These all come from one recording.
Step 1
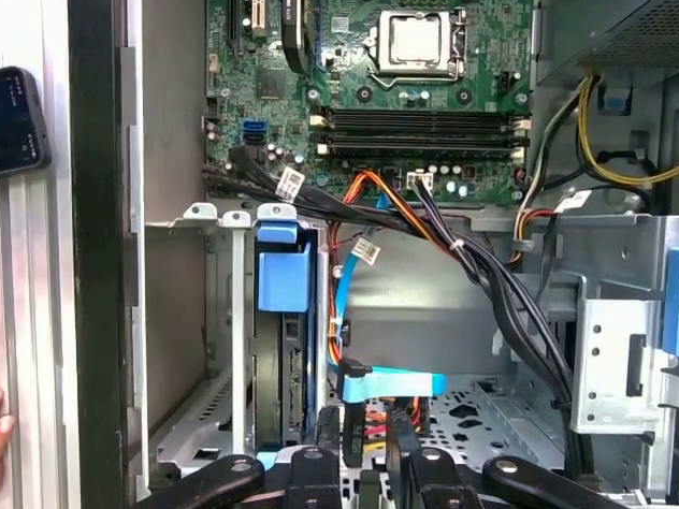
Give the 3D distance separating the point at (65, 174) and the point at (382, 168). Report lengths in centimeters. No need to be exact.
26 centimeters.
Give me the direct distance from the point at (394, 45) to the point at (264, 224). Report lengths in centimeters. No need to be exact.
21 centimeters.
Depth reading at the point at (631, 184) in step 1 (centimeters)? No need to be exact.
28 centimeters.
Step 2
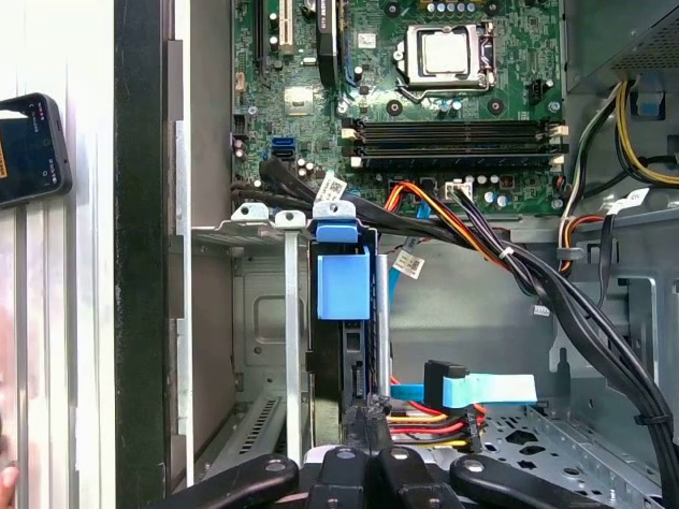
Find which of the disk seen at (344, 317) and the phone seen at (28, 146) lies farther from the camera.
The phone.
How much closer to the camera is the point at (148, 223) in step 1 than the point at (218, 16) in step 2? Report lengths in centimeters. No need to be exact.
10 centimeters.
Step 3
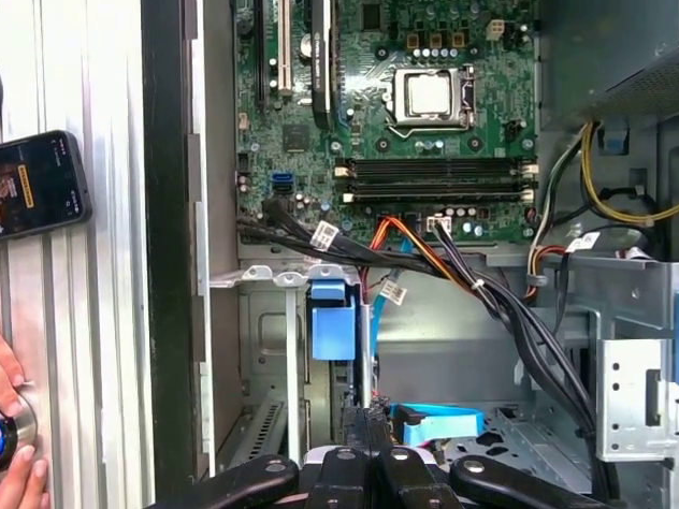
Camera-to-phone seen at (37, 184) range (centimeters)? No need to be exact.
35 centimeters.
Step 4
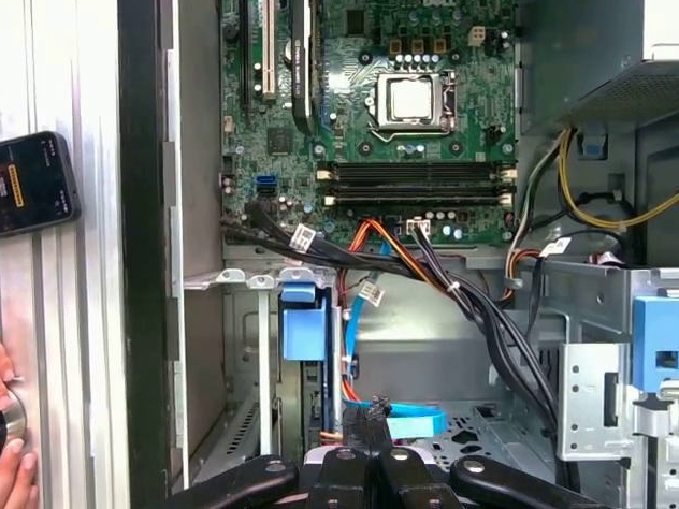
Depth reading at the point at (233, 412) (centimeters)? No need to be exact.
37 centimeters.
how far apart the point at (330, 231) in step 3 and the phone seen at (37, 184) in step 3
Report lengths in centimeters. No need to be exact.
26 centimeters.
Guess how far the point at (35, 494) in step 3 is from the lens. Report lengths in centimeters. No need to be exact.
36 centimeters.
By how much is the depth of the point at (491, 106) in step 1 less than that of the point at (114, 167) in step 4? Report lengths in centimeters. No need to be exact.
5 centimeters.
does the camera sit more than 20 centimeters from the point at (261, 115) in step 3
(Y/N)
Y.
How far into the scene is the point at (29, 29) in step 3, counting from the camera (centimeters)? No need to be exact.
37 centimeters.
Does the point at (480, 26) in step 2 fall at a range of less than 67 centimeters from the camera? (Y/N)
Y.
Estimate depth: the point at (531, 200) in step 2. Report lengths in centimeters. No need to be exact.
31 centimeters.
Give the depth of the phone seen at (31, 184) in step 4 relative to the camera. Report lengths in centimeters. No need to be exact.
36 centimeters.
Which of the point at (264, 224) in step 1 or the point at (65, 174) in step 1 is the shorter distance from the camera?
The point at (264, 224) in step 1.
